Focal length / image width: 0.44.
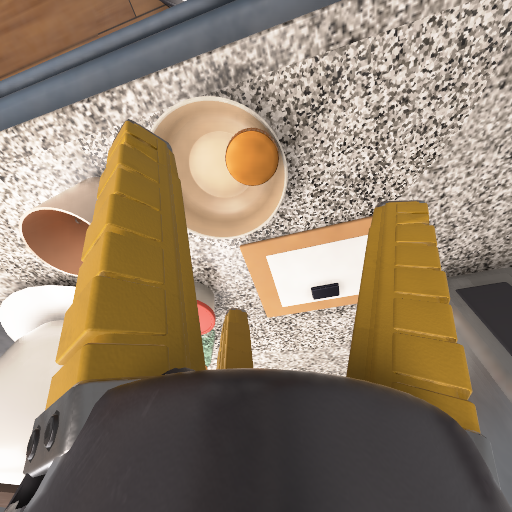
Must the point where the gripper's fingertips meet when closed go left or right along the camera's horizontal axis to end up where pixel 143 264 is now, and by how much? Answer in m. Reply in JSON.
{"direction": "left", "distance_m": 0.029}

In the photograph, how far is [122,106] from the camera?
29.1 cm

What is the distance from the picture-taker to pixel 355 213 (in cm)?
37.4

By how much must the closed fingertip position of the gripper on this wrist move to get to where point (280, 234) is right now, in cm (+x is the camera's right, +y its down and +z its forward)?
(3.8, -2.6, 26.5)

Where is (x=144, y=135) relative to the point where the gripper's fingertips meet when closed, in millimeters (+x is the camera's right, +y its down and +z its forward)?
(-45, -36, -44)

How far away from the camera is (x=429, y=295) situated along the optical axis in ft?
0.232

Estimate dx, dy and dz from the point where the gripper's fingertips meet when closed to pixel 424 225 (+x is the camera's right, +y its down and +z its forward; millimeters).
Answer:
(63, -2, -41)

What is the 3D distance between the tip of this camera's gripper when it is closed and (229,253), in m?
0.296

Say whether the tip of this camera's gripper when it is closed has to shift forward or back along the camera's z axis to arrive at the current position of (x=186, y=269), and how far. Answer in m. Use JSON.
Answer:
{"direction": "back", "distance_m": 0.067}

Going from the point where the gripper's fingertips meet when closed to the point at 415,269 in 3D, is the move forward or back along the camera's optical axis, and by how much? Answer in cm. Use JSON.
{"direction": "back", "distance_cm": 5.6}

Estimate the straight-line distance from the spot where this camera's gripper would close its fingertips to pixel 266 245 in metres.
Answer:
0.270

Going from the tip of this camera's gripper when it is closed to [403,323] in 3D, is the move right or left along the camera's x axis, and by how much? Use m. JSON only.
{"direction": "right", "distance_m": 0.038}

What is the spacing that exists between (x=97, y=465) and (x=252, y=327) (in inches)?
21.79

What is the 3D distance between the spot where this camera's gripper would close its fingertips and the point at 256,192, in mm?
221

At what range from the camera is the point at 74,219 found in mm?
360

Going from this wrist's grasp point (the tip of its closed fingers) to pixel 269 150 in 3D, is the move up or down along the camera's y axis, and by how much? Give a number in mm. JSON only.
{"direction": "up", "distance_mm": 100}

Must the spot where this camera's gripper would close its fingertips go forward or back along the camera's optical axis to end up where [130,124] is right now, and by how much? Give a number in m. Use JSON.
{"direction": "back", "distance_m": 0.047}

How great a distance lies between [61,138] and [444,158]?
19.92 inches

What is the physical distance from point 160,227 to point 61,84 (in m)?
0.420

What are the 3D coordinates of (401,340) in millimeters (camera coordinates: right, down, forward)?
(38, 22, 63)
